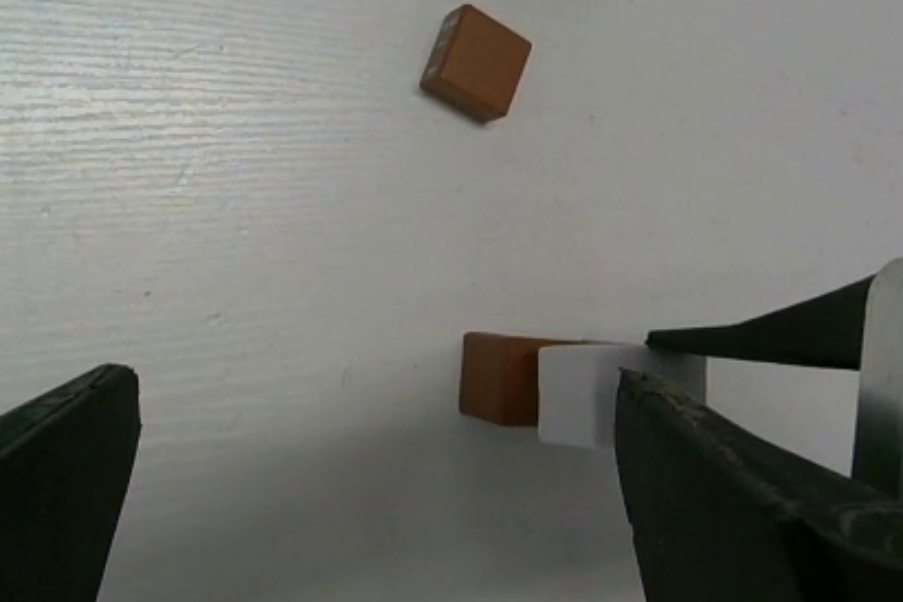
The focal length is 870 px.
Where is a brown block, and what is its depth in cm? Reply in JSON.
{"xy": [499, 361], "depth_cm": 28.8}
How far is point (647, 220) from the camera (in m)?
0.346
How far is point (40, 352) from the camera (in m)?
0.252
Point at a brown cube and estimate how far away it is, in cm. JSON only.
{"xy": [475, 64], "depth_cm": 29.6}
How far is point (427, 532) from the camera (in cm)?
30.6
